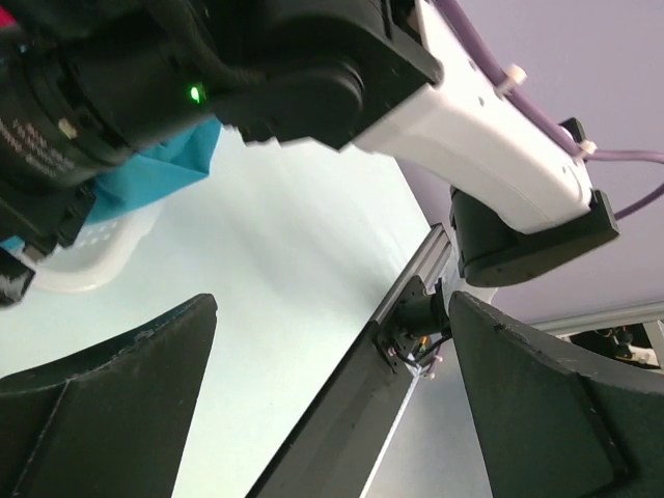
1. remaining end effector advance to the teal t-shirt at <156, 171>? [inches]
Around 4.7in forward.
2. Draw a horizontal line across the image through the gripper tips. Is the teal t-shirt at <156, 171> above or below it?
In the image, the teal t-shirt at <156, 171> is above the gripper tips.
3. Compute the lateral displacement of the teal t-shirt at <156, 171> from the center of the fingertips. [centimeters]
11.1cm left or so.
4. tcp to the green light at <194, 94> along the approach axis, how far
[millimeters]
About 78mm, forward only.
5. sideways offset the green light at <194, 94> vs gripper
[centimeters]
I'd say 5.7cm left.
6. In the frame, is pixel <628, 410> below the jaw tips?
Yes.
